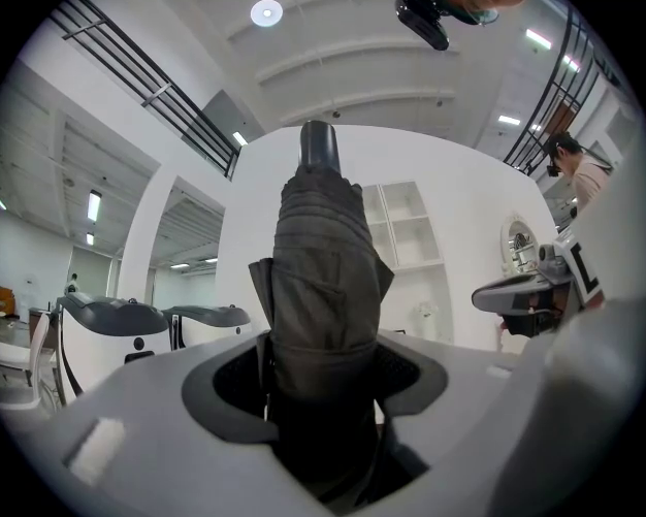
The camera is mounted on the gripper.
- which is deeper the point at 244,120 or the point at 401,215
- the point at 244,120
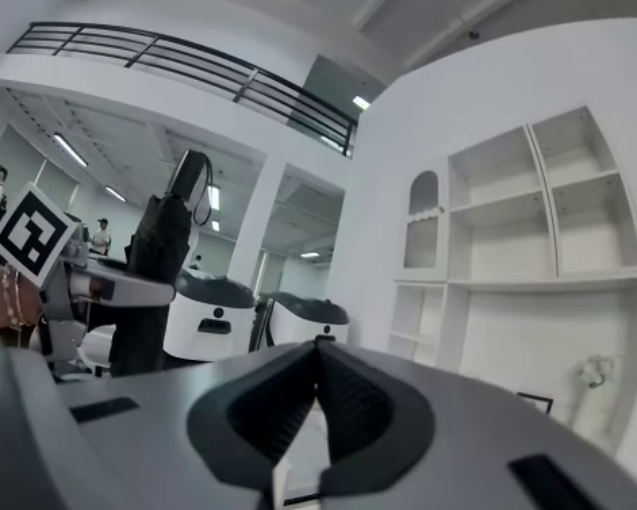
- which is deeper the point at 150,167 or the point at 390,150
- the point at 150,167
